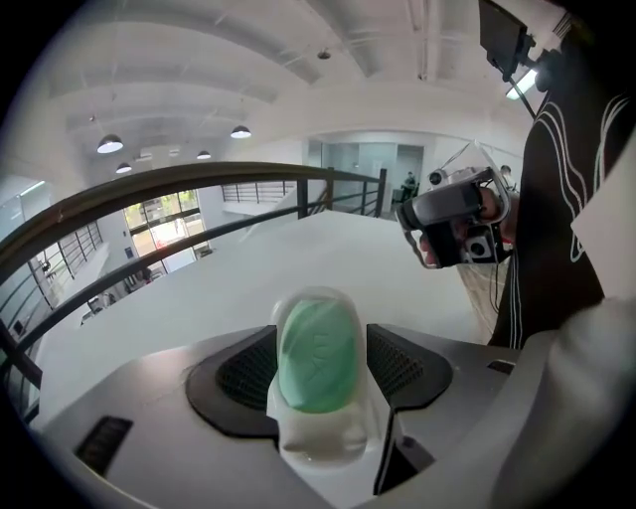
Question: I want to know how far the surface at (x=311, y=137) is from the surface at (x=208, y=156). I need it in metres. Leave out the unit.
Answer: 4.31

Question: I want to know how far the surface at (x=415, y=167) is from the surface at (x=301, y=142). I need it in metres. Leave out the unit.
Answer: 5.17

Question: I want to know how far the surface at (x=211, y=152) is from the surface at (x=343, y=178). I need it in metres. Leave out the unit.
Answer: 7.94

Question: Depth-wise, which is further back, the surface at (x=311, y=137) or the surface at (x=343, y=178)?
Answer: surface at (x=311, y=137)

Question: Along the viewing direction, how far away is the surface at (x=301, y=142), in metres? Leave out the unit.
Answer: 4.16

